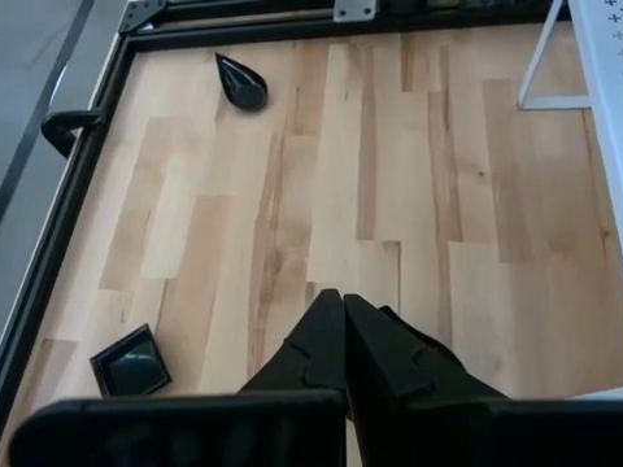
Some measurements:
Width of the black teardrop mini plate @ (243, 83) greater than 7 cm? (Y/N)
N
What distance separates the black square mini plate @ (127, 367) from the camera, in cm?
Somewhere near 38.2 cm.
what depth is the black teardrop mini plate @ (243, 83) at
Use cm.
Its depth is about 49.9 cm.
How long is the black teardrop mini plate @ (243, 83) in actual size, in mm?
Around 70 mm long.
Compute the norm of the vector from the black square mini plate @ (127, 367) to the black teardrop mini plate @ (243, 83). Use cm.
Somewhere around 33.6 cm.
